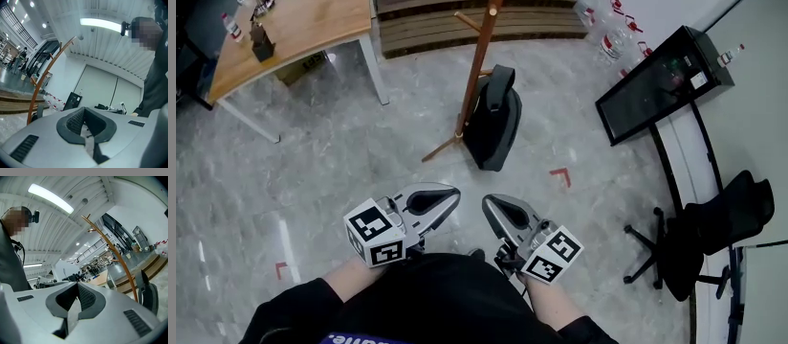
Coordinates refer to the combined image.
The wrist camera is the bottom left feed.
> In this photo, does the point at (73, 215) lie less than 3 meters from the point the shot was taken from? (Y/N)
Y.
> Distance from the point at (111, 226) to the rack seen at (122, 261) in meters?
6.19
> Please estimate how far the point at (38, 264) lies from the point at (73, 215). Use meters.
3.08
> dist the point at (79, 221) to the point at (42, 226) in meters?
1.46
